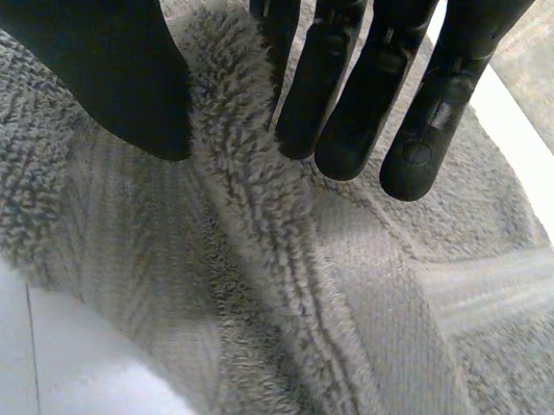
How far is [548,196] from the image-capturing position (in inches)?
15.93

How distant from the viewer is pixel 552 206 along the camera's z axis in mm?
398

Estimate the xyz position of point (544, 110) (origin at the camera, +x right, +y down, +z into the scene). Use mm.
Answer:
(326, -118, 488)

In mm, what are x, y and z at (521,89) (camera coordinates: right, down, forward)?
(310, -149, 506)

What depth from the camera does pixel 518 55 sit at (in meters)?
0.507

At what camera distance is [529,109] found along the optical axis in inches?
19.67

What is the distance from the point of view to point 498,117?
0.430 metres

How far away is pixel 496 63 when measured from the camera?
527 mm

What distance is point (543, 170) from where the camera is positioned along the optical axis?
43.4 centimetres

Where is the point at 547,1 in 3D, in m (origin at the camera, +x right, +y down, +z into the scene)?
(0.329, -0.251, 0.480)

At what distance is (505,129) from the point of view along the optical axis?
1.393 ft

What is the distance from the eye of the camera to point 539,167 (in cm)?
43.1
